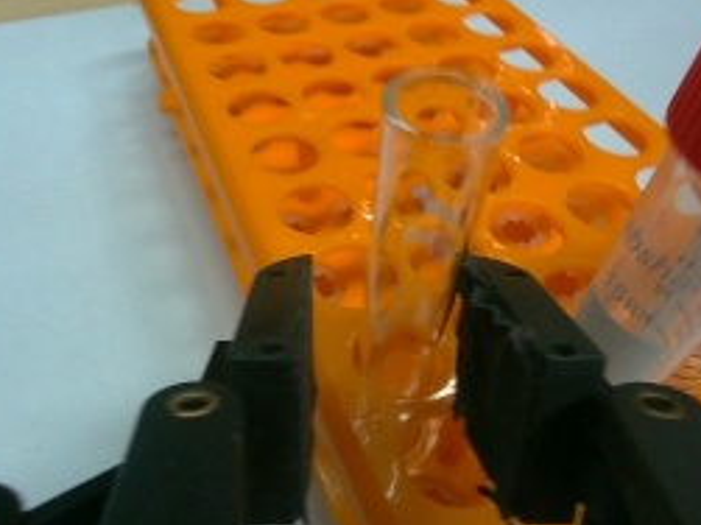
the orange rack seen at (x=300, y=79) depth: 18.5 centimetres
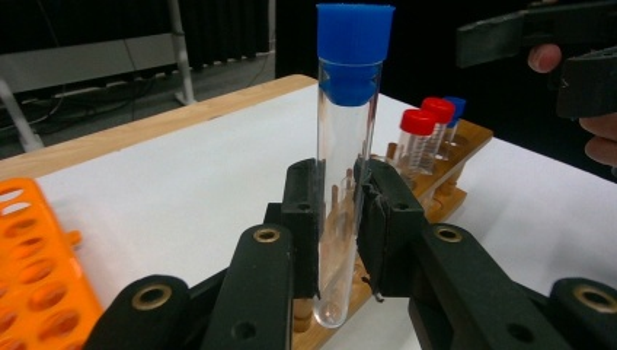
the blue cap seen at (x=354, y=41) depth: 5.9 centimetres
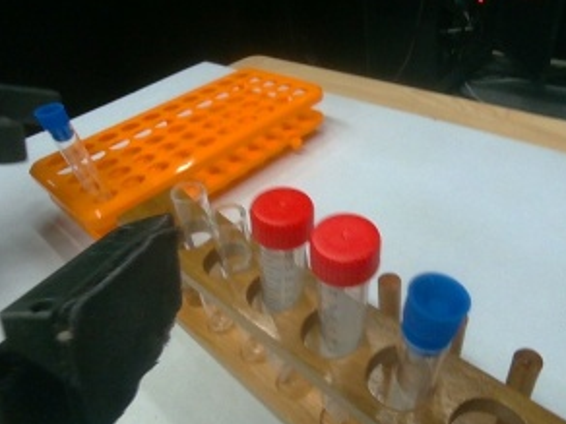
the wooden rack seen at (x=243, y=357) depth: 23.0 centimetres
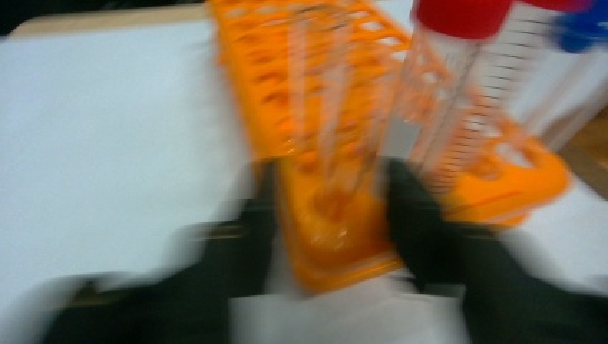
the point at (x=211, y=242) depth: 6.7 centimetres
